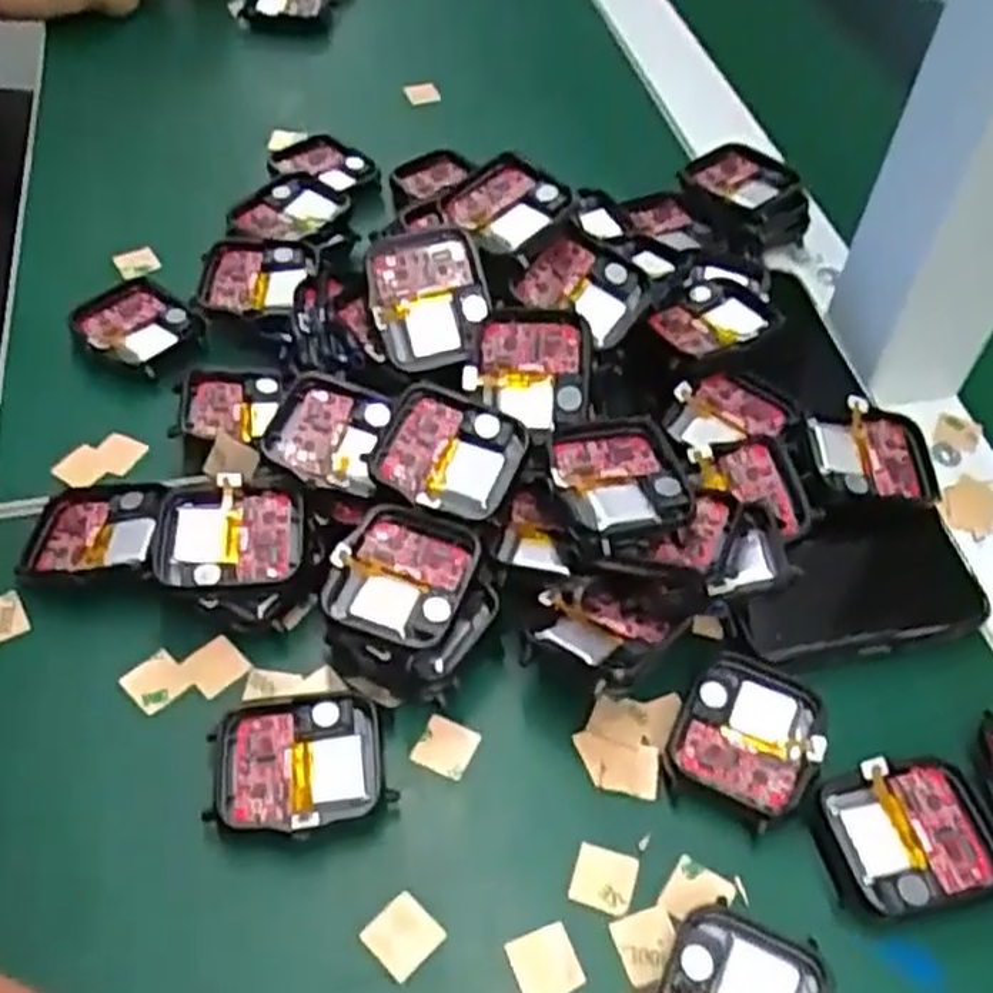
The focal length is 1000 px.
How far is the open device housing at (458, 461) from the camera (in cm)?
30.0
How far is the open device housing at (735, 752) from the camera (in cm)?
27.4
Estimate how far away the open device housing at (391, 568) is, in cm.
27.8
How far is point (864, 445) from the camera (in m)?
0.317
